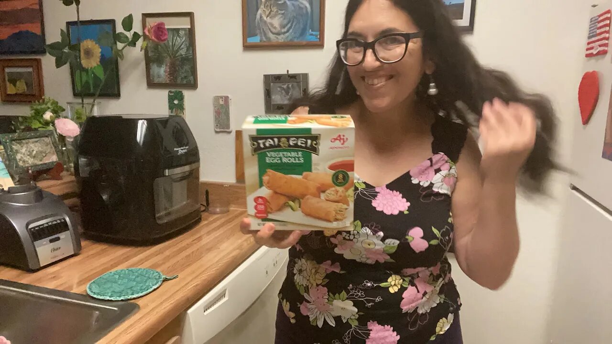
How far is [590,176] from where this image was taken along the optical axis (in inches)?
41.2

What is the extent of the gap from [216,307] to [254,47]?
832 mm

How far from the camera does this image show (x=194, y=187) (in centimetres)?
135

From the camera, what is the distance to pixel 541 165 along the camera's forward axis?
1047 mm

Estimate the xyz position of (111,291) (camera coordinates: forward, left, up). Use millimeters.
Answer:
(943, 424, -261)

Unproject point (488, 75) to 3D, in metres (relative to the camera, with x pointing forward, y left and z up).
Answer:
(1.02, -0.43, 0.23)

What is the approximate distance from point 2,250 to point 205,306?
52 cm

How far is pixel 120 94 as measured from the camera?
161 cm

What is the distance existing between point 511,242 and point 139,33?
1.35m

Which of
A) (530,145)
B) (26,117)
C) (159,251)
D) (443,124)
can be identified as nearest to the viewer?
(530,145)

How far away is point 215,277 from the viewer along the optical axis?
3.49ft

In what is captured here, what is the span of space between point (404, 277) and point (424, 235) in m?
0.10

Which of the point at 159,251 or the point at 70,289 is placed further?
the point at 159,251

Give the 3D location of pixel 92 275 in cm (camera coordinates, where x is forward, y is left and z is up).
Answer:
(104, 52, -25)

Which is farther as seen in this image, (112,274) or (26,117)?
(26,117)

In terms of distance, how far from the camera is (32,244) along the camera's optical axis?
1032mm

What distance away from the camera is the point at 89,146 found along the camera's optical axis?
1213 mm

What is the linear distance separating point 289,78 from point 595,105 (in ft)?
2.79

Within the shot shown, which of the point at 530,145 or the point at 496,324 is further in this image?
the point at 496,324

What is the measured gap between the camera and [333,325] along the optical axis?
864 mm

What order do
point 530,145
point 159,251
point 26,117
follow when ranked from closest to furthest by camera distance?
1. point 530,145
2. point 159,251
3. point 26,117

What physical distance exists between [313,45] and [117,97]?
77 centimetres

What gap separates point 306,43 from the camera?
138 cm
